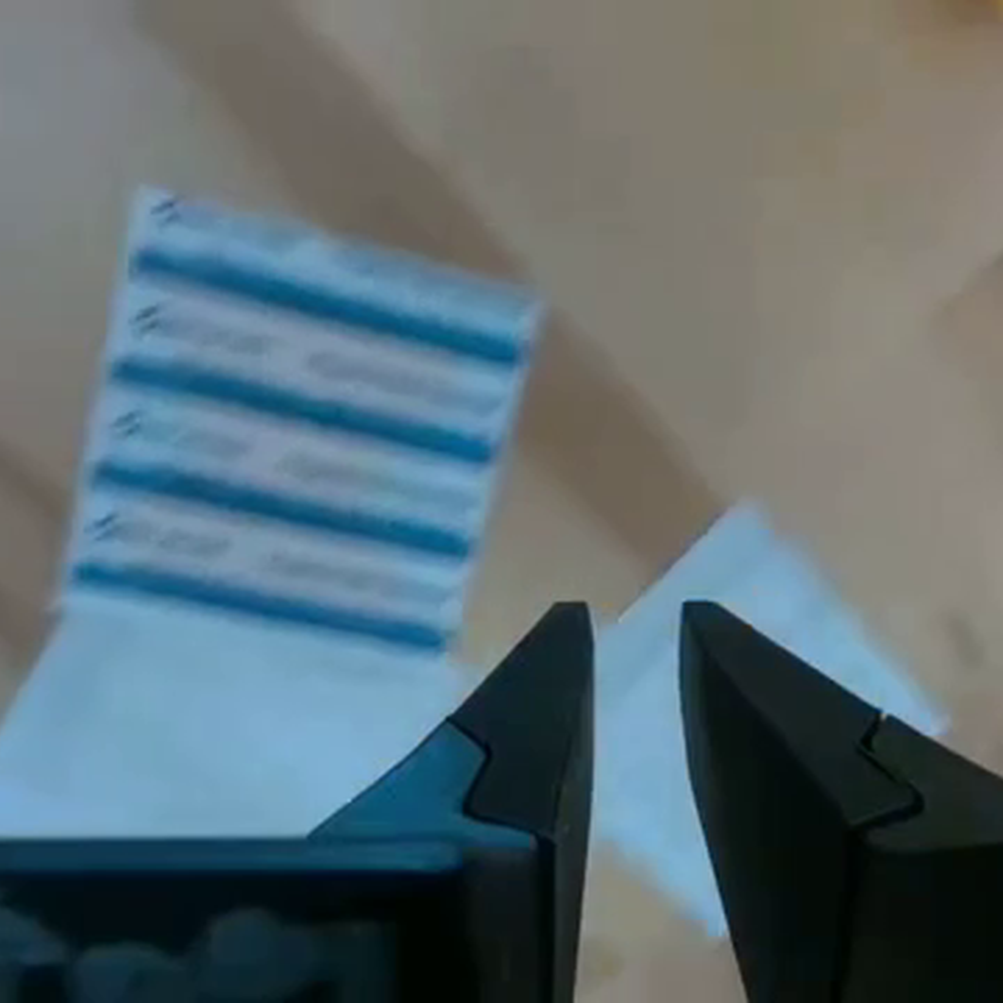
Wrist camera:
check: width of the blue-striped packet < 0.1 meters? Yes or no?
Yes
